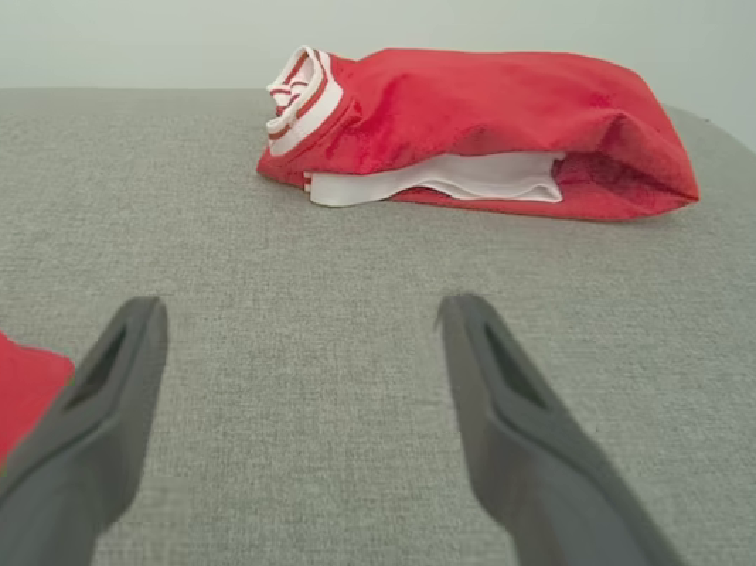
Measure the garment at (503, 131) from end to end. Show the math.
Actual size: about 18.5 cm
Opposite edges: (275, 117), (679, 143)
Size in pixels = sqrt((679 - 275)^2 + (143 - 117)^2) = 405 px
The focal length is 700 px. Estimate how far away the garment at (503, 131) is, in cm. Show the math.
Distance = focal length * actual size / size in pixels = 700 * 18.5 / 405 = 32.0 cm
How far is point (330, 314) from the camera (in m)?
0.272
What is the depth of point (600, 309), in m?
0.281
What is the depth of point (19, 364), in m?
0.209
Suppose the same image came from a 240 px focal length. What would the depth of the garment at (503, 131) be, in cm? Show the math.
Distance = focal length * actual size / size in pixels = 240 * 18.5 / 405 = 11.0 cm
